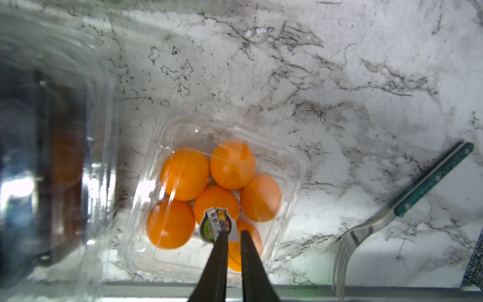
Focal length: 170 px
Can you tell me the distance from the gripper's fingers to the teal handle at column 422, row 187 (meters)? No need to be exact. Use a full sentence. -> The gap between the jaw tips and the teal handle at column 422, row 187 is about 0.22 m.
Would you say the round fruit sticker at column 216, row 225 is left or right of the gripper? Use a full sentence. -> The round fruit sticker at column 216, row 225 lies to the gripper's left.
